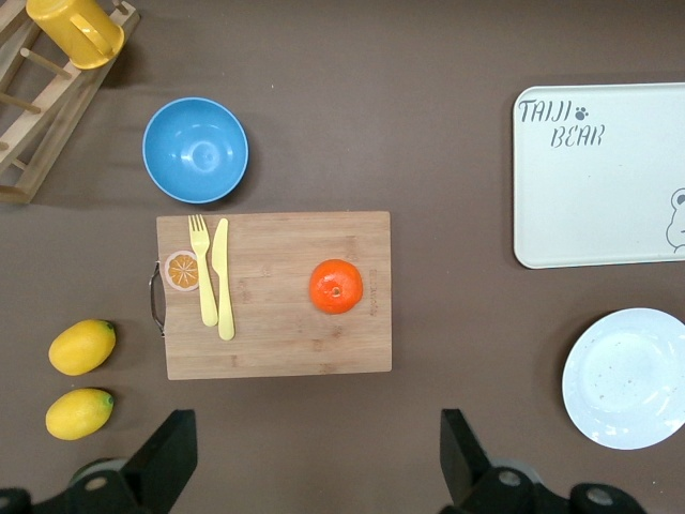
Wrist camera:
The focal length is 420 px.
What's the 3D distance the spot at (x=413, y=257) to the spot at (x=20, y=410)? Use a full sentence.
The Euclidean distance from the spot at (x=413, y=257) to the spot at (x=20, y=410) measures 62.1 centimetres.

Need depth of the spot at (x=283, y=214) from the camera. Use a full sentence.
The spot at (x=283, y=214) has a depth from the camera of 58.7 centimetres.

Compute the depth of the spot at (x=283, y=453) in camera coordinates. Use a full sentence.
The camera's distance to the spot at (x=283, y=453) comes out to 63.5 centimetres.

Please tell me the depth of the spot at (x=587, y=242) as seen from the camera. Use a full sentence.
The z-distance from the camera to the spot at (x=587, y=242) is 62.7 centimetres.

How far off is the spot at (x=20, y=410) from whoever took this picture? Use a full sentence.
The z-distance from the camera to the spot at (x=20, y=410) is 60.6 centimetres.

